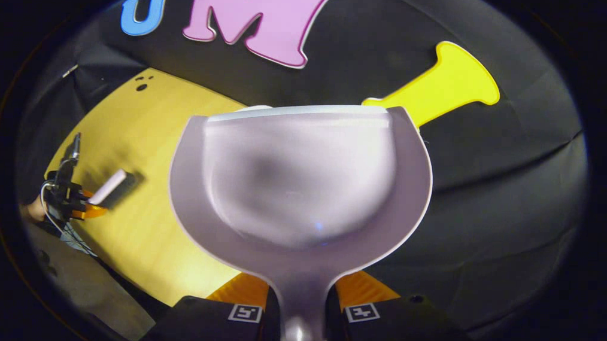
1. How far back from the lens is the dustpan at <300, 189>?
16.8 cm
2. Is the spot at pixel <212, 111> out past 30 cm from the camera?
yes
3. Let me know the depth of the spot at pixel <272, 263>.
12.1 cm
